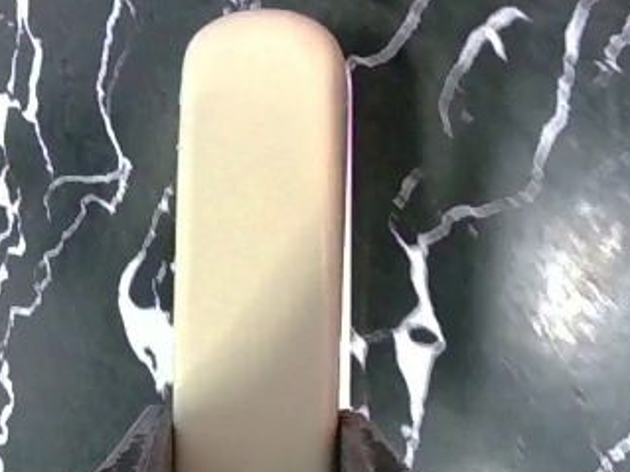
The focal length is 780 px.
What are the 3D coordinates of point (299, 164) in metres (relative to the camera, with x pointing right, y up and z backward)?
(-0.003, 0.011, -0.128)

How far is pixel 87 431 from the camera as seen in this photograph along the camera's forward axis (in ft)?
0.644

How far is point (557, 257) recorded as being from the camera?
17.0cm

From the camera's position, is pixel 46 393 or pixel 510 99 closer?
pixel 510 99

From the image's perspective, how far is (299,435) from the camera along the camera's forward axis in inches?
4.87

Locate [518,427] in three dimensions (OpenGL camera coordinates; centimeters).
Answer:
(4.7, -4.4, -17.6)

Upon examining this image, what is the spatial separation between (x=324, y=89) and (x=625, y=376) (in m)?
0.095

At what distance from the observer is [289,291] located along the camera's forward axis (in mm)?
126

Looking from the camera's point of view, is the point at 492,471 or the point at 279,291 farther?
the point at 492,471

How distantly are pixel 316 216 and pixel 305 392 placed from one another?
2.9 centimetres

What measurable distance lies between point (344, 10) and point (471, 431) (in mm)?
98

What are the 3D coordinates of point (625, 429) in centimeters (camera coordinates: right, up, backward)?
(6.9, -4.3, -17.2)

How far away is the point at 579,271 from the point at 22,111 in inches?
5.30

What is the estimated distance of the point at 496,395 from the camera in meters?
0.176

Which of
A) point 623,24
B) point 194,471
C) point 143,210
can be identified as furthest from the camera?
point 143,210

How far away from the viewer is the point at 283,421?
0.124m

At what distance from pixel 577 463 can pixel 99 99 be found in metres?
0.139

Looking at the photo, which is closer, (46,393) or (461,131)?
(461,131)

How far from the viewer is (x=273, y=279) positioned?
0.126m

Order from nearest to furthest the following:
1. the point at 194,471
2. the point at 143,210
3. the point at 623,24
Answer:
the point at 194,471, the point at 623,24, the point at 143,210

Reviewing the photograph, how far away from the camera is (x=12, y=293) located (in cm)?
19.5

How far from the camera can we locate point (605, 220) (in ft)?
0.550

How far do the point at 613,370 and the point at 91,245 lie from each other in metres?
0.125
